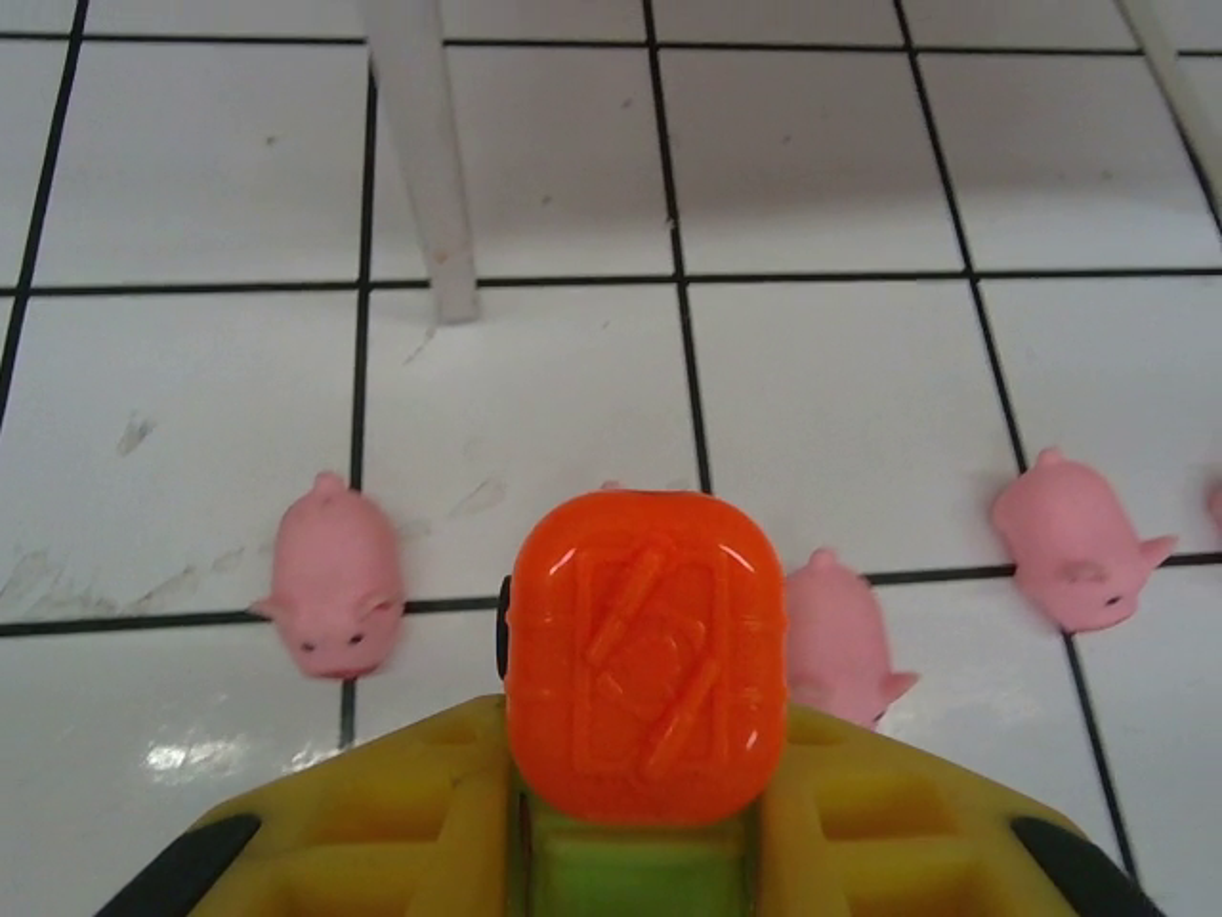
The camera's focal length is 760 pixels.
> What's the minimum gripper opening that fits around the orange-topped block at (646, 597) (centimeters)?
Roughly 2.6 centimeters
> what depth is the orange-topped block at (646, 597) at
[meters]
Roughly 0.070 meters
